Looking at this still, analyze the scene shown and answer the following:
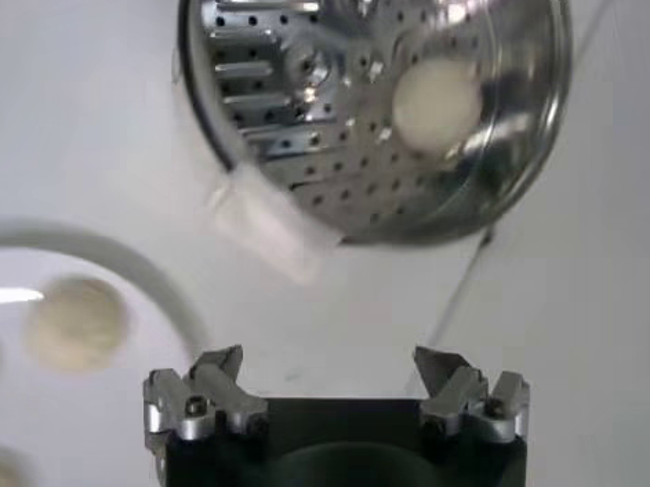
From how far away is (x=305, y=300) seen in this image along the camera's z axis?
20.48 inches

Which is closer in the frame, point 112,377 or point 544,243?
point 112,377

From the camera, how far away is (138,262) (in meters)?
0.445

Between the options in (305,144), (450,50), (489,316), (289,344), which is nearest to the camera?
(305,144)

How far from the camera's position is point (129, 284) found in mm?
424

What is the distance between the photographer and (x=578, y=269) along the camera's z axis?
68.7 cm

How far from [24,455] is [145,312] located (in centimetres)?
17.1

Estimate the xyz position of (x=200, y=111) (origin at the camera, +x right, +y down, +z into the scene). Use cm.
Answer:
(-8.6, -9.1, 31.3)

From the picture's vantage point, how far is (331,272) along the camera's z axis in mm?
533

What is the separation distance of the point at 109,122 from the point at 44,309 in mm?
185

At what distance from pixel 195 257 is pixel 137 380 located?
0.134m

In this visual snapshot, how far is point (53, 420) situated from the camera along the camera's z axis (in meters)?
0.418

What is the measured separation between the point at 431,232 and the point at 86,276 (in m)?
0.310

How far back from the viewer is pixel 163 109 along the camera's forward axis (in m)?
0.451

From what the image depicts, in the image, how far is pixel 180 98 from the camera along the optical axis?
457 millimetres

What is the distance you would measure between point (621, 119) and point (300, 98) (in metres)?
0.589

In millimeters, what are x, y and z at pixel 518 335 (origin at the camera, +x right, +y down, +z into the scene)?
(270, 130, 646)

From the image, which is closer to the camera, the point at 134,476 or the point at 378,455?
the point at 378,455

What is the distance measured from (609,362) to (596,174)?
0.292 m

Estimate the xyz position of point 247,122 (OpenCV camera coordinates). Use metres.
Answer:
(-0.058, -0.091, 0.343)

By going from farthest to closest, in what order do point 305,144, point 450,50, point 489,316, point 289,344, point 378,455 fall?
point 489,316 > point 289,344 > point 450,50 > point 305,144 > point 378,455

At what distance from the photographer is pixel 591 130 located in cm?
68.5

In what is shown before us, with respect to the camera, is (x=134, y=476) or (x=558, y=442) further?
(x=558, y=442)
